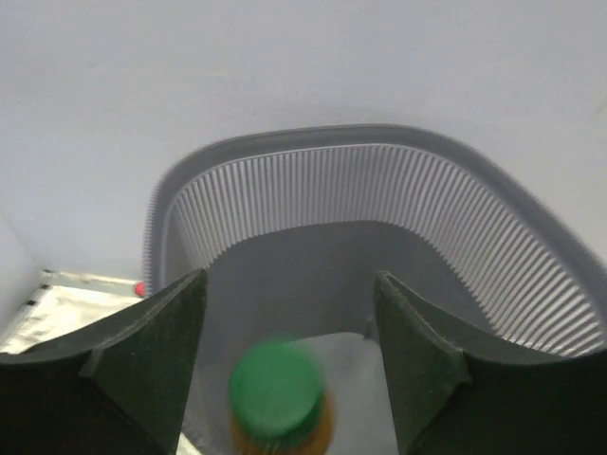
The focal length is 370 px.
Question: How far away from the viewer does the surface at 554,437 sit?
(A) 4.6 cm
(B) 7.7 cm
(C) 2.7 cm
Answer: (A)

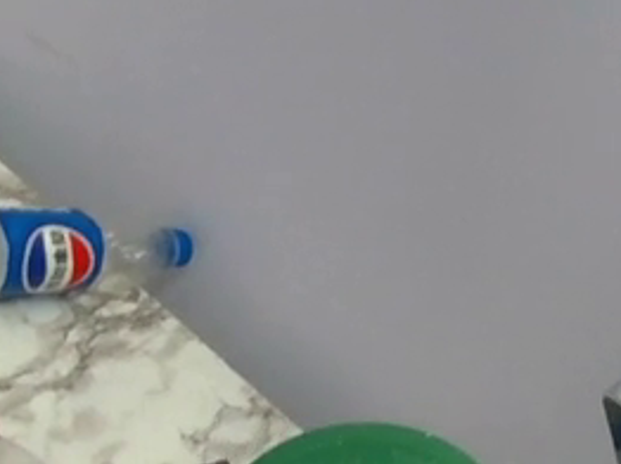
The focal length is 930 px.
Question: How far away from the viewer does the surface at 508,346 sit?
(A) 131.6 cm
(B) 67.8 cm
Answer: (B)

